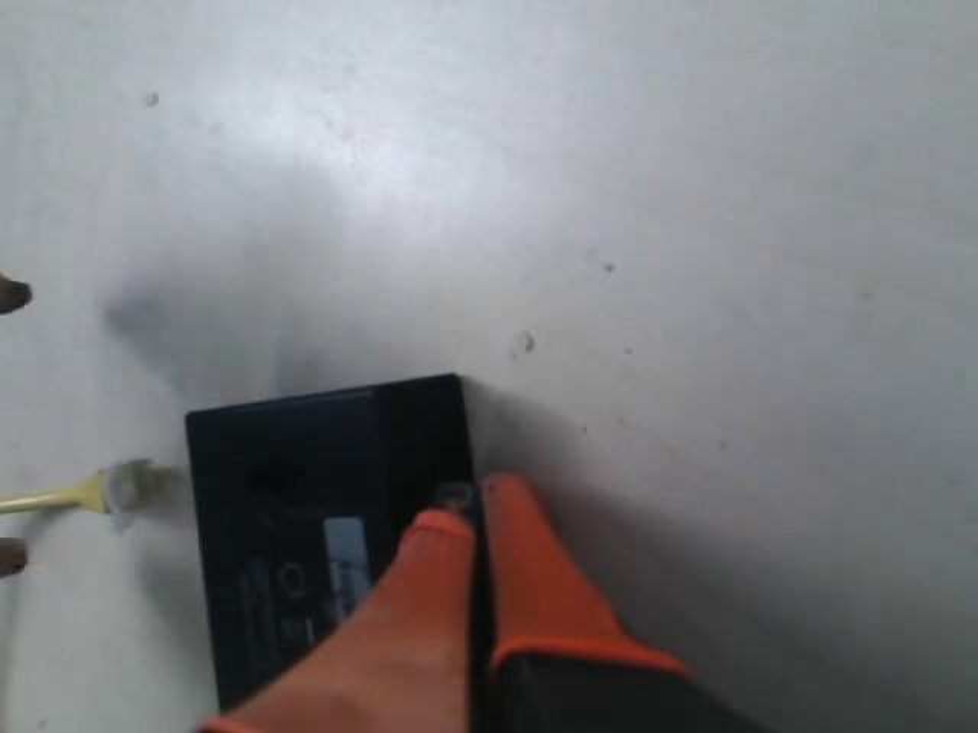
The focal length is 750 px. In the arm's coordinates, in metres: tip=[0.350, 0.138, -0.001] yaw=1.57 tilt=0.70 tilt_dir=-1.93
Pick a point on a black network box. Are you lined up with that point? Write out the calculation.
Black network box: pixel (291, 503)
Spot straight below the gripper: (534, 511)
Offset right in the image ≈ -0.031 m
Offset up in the image ≈ 0.002 m
Image right, in the arm's axes = (cos(yaw), sin(yaw)) = (cos(1.57), sin(1.57)) = (0.001, 1.000)
Image up, in the arm's axes = (-sin(yaw), cos(yaw)) = (-1.000, 0.001)
Move = offset right × image right + offset up × image up = -0.031 × (0.001, 1.000) + 0.002 × (-1.000, 0.001) = (-0.002, -0.031) m
Target = tip + move = (0.350, 0.138) + (-0.002, -0.031) = (0.348, 0.107) m
Distance to move = √((-0.002)² + (-0.031)²) = 0.031 m
Lined up (within 0.02 m)? 0.031 ≥ 0.02, so no
